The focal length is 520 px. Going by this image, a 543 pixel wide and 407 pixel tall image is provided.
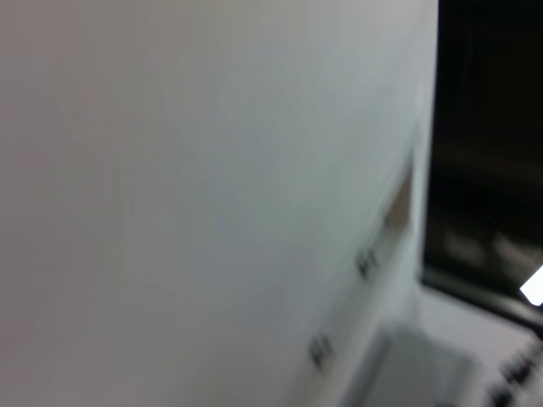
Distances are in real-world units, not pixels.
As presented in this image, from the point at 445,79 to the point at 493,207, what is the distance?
93.5 centimetres

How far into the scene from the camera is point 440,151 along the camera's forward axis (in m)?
3.300

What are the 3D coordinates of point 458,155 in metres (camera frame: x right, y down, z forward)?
(1.213, -0.316, 3.278)

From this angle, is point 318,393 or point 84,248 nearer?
point 84,248

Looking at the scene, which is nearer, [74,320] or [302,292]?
[74,320]

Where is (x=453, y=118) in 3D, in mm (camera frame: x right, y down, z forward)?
(1134, -530, 3150)

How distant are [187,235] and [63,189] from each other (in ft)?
0.784

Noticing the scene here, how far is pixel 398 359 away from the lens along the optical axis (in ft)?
10.976

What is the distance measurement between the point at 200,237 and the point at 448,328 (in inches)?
128.83

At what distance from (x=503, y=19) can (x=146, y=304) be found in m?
2.762

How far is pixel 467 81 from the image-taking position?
9.846 feet

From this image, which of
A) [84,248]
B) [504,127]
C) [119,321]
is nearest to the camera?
[84,248]

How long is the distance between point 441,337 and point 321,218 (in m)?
2.741

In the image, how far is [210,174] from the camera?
70.0 centimetres

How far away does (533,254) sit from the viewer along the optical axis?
347.0 centimetres

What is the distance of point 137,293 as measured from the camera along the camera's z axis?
24.92 inches

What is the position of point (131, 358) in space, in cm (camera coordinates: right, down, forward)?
(-17.5, 20.0, 68.1)

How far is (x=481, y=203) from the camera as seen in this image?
134.02 inches

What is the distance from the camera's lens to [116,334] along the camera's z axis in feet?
2.060

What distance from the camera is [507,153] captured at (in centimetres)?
316.1

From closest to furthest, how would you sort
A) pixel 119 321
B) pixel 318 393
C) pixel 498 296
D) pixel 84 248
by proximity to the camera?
1. pixel 84 248
2. pixel 119 321
3. pixel 318 393
4. pixel 498 296

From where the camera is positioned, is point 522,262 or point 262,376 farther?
point 522,262

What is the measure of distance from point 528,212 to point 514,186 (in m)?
0.204
